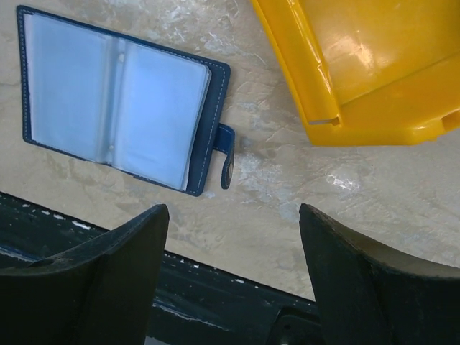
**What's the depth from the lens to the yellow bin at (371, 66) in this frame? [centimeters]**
17.8

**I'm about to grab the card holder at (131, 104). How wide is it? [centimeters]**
9.9

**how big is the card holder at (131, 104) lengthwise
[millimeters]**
169

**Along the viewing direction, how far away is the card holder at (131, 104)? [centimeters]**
20.4

